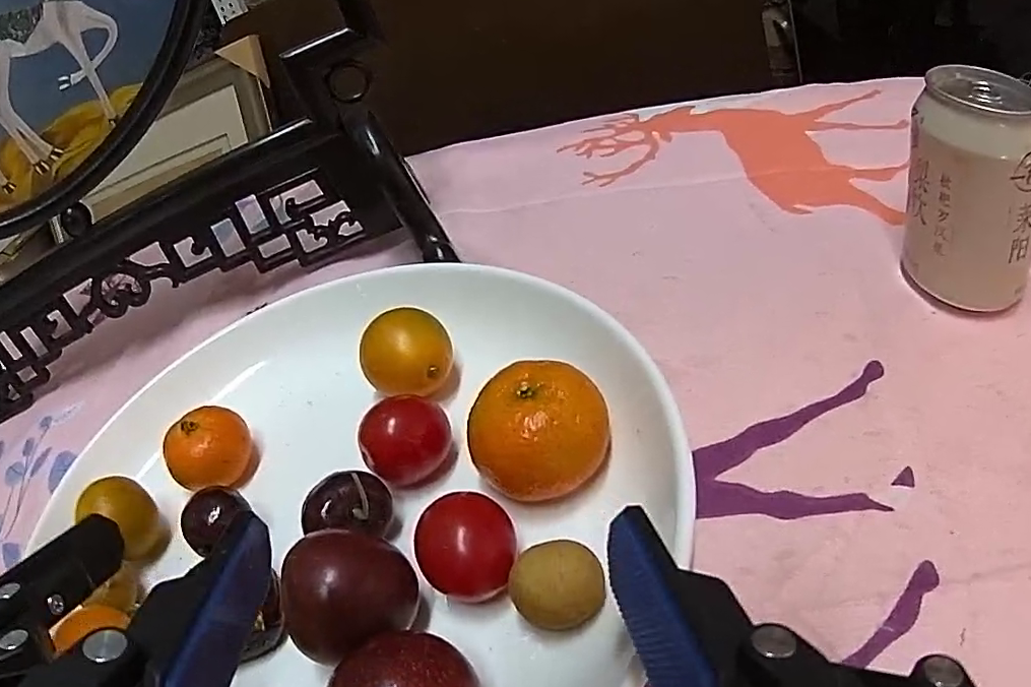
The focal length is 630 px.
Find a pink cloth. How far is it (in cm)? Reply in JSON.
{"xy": [782, 331], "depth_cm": 22.1}
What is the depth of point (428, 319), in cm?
24.2
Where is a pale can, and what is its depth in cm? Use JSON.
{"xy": [962, 257], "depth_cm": 17.9}
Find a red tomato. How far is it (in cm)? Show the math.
Position in the image: (465, 547)
Edge pixels: (465, 492), (465, 600)
Size in the image = 600 - 492 = 108 px
Actual size ≈ 3.1 cm
Depth = focal length · actual size / size in the image = 630 · 3.1 / 108 = 18.1 cm
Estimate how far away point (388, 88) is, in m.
0.980
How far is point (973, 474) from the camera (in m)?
0.145
